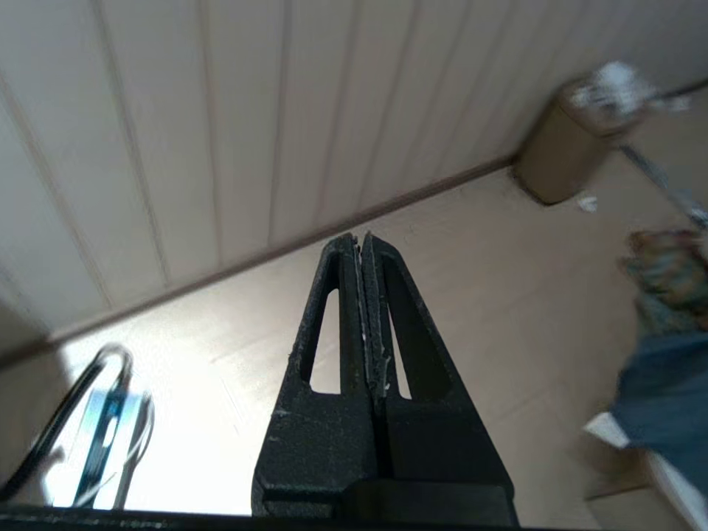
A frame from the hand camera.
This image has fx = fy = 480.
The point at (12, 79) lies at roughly 19 in from the camera.
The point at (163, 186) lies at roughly 27 in from the camera.
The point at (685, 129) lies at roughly 68 in from the camera.
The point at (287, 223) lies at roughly 36 in from the camera.
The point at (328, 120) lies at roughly 29 in from the camera.
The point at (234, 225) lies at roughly 33 in from the camera.
